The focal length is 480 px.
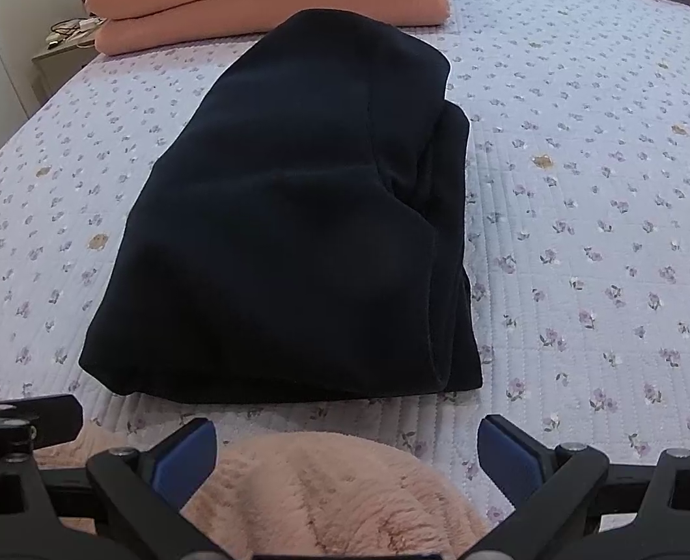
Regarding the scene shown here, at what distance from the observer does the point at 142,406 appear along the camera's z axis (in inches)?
12.34

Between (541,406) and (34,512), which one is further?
(541,406)

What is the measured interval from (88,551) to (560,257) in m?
0.381

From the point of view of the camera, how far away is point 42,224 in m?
0.474

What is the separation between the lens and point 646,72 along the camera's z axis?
23.72 inches

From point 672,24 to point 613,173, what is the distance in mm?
726

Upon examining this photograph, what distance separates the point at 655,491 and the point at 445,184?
31.0 cm

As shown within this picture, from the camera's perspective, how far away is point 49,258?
43.4 centimetres

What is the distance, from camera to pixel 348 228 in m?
0.285

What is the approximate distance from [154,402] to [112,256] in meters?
0.172

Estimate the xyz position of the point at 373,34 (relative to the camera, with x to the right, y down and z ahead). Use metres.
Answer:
(0.025, -0.219, 0.396)

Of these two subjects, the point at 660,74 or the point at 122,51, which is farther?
the point at 122,51

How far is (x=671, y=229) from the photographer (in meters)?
0.380

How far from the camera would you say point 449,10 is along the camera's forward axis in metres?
0.711

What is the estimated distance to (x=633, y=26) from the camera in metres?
0.748

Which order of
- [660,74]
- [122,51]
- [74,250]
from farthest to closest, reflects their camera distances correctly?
[122,51], [660,74], [74,250]

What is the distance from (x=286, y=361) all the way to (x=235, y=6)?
720 mm

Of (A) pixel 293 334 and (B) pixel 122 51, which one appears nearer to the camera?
(A) pixel 293 334

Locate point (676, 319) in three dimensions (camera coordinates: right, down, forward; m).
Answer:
(0.257, 0.027, 0.315)

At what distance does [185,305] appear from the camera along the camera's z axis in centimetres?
27.4

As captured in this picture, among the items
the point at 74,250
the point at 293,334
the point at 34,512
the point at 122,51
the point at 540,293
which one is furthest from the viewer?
the point at 122,51

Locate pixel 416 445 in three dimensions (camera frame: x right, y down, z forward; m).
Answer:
(0.043, 0.098, 0.279)

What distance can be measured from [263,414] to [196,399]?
4.8 cm
